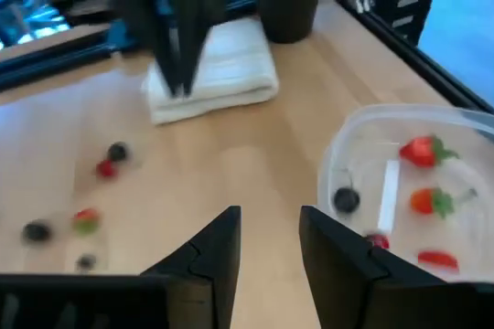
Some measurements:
(1) If the white strip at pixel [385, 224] is the target, is a leftward correction in the camera view the wrong move?
Solution: yes
(2) If pixel rows were numbered from the bottom of the photo upward, which of the red strawberry at pixel [424, 151] or the white strip would sit on a higher-numbered row?
Solution: the red strawberry
(3) Which side of the gripper, from the camera's view, would an incorrect description put the white strip on, right or left?
Solution: left
